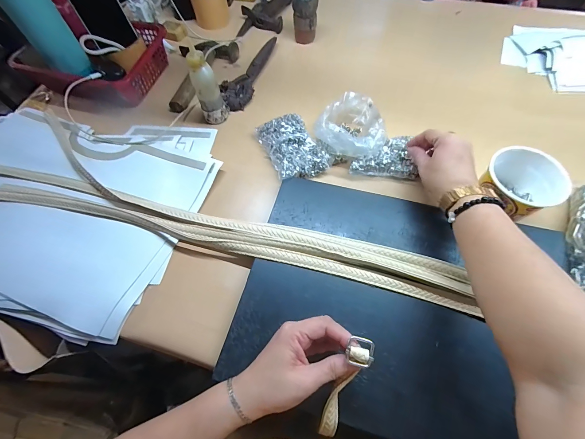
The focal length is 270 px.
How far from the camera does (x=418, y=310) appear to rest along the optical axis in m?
0.35

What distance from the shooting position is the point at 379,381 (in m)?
0.31

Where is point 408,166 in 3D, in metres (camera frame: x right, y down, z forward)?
(0.193, -0.088, 0.454)

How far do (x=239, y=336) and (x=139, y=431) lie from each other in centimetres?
12.8

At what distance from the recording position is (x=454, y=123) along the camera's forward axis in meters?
0.55

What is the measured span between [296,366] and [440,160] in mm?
305

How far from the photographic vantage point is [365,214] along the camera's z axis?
0.41 m

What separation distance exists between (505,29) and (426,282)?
655 mm

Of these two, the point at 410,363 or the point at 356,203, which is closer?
the point at 410,363

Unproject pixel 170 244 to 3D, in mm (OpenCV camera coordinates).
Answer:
(-184, 38, 414)

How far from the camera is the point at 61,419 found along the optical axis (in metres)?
0.47

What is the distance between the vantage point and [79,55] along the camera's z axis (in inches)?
21.38

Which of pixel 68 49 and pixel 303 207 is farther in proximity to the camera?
pixel 68 49

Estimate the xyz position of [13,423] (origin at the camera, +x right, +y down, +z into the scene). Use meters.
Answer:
(-0.477, 0.350, 0.468)

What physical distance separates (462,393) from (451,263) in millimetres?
147

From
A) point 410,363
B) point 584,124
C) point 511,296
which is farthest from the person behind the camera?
point 584,124

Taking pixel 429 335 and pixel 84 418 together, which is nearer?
pixel 429 335

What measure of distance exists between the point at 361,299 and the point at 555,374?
18.8 cm

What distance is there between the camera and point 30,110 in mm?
523

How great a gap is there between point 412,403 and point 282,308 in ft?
0.58

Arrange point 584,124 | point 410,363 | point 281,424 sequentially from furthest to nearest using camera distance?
point 584,124 → point 281,424 → point 410,363

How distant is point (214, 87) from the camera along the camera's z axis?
47.1 centimetres

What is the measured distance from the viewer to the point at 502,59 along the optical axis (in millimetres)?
583
